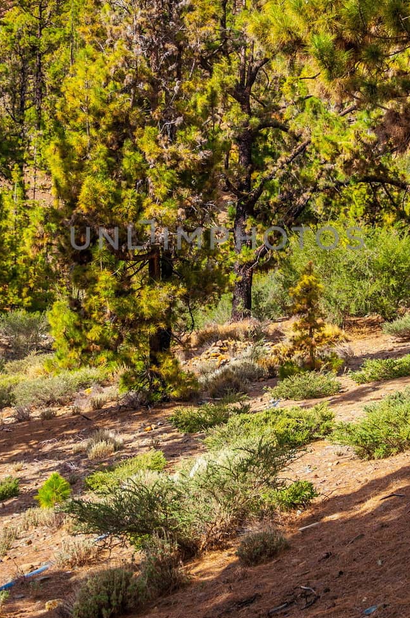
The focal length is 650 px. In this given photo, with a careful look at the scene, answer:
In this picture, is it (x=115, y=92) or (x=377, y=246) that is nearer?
(x=115, y=92)

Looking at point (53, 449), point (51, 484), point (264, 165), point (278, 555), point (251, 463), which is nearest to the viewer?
point (278, 555)

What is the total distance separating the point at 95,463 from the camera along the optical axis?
9.66 metres

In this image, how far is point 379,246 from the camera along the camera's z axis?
1686 cm

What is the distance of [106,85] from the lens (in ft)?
37.3

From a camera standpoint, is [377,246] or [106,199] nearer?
[106,199]

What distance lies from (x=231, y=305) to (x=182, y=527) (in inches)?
555

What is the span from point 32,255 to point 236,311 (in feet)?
22.8

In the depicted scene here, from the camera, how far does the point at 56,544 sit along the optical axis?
7109 millimetres

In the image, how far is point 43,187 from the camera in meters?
22.1

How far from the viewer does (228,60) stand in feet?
55.0

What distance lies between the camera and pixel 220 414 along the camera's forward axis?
396 inches

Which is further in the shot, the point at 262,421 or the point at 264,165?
the point at 264,165

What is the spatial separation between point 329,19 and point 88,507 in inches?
190

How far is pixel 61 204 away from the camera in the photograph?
11255mm

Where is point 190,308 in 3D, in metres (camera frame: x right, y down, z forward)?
(-0.26, -0.02, 12.44)

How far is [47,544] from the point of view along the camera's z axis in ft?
23.6

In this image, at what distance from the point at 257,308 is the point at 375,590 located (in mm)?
15893

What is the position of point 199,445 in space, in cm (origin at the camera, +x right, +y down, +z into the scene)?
(-7, 190, 942)

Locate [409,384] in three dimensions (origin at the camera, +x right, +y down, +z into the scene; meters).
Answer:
(3.10, 1.13, 9.99)

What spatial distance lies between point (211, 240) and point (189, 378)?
105 inches

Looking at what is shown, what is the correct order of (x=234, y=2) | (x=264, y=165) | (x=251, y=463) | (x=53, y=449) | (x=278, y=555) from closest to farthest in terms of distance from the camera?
(x=278, y=555) → (x=251, y=463) → (x=53, y=449) → (x=234, y=2) → (x=264, y=165)

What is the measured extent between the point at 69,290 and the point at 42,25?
26.5 metres
